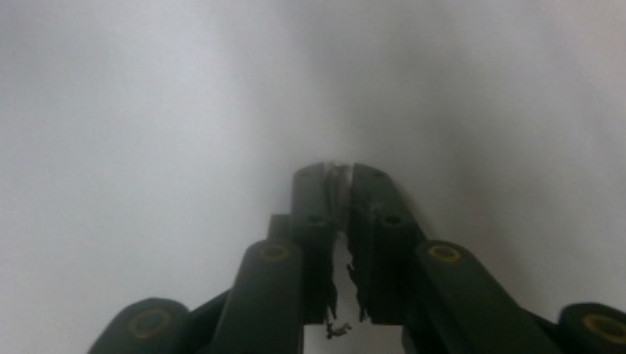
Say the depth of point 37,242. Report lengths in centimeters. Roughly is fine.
11 cm
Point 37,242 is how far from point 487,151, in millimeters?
143 mm
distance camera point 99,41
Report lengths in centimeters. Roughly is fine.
11 cm
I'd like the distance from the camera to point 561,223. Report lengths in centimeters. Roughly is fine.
12 cm
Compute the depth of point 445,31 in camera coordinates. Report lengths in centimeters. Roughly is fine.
12 cm
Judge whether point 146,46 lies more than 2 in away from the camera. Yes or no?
yes
